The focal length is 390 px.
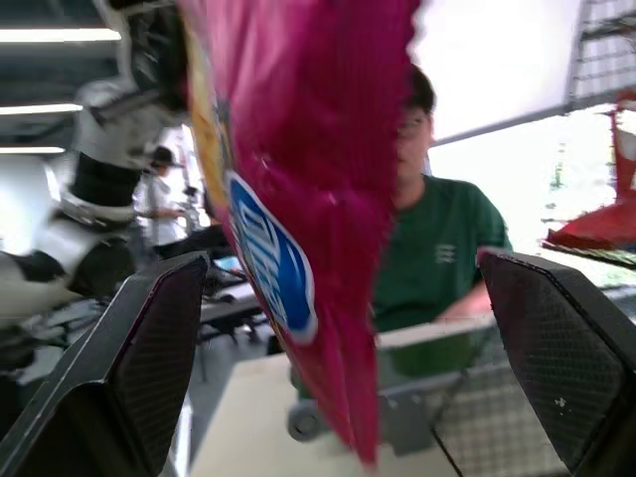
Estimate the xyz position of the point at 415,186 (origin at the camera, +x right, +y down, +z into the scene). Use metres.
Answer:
(0.236, -0.115, 0.884)

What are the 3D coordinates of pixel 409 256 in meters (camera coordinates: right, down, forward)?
(0.227, 0.046, 0.903)

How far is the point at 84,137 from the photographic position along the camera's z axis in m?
0.304

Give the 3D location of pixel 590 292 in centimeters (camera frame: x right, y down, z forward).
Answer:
(5.1, 1.0, 7.0)

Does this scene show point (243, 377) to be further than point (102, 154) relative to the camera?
Yes

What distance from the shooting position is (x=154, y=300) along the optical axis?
71 mm

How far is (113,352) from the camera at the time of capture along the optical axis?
0.198 feet

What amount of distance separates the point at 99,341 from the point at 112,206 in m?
0.306

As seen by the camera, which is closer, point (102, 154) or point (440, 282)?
point (102, 154)

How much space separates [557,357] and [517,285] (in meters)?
0.018

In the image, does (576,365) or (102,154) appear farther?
(102,154)

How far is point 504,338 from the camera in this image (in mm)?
93

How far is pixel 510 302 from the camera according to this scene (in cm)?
8.9

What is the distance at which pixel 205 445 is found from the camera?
0.463 m

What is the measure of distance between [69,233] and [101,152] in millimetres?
74

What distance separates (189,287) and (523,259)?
0.245 feet

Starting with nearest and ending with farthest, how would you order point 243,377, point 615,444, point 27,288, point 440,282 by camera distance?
point 615,444 → point 27,288 → point 243,377 → point 440,282

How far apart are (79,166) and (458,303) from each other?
0.831 m

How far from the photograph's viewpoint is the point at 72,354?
2.45 inches

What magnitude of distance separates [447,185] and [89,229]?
783 mm

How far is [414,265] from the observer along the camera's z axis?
0.903 meters

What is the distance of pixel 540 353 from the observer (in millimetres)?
78

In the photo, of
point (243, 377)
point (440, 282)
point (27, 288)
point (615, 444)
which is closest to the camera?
point (615, 444)
